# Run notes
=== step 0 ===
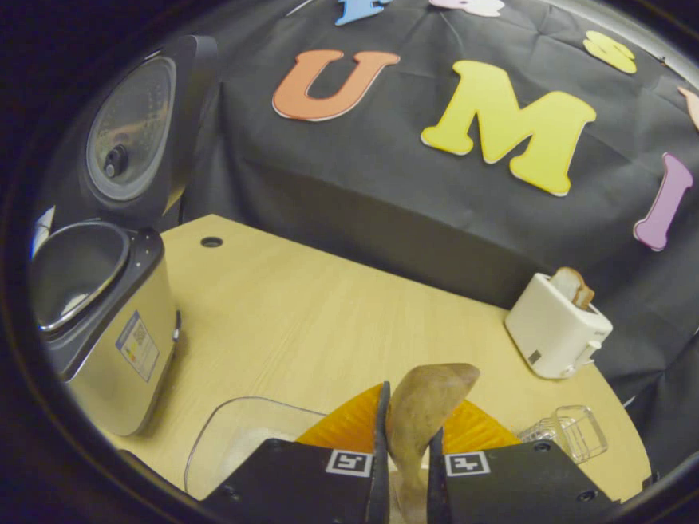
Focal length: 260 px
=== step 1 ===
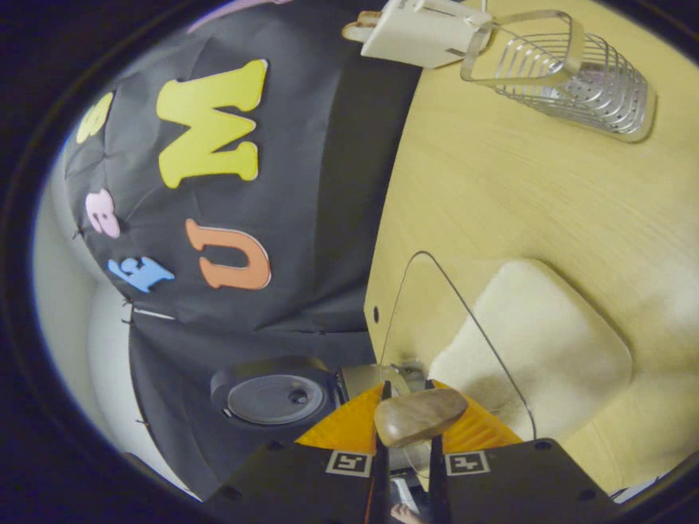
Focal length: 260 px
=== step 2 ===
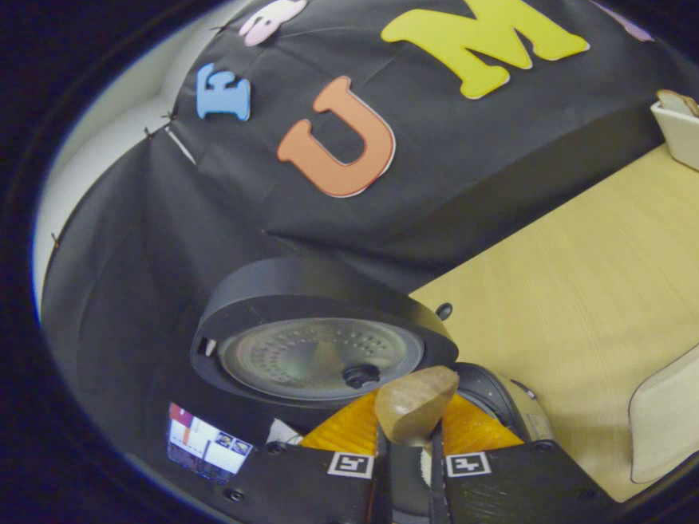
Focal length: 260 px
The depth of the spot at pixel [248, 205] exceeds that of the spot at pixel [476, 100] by 0.49 meters.
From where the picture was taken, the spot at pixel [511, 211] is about 0.56 meters away.
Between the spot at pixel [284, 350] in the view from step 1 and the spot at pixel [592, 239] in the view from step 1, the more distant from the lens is the spot at pixel [284, 350] in the view from step 1.
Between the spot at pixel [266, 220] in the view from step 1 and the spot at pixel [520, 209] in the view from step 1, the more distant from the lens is the spot at pixel [266, 220] in the view from step 1.
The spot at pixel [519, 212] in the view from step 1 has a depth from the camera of 0.24 meters.
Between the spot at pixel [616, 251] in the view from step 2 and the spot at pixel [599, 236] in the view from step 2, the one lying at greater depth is the spot at pixel [599, 236] in the view from step 2.
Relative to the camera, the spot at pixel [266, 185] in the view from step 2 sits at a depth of 0.82 meters.
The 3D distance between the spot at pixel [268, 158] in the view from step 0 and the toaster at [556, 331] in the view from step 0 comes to 0.83 meters.
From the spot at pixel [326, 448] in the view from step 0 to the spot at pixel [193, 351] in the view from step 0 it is 0.29 meters.
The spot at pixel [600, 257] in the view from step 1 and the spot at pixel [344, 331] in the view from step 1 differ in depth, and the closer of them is the spot at pixel [600, 257] in the view from step 1.
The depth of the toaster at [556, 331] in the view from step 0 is 0.33 meters.
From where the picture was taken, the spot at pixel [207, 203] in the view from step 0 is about 0.84 meters away.
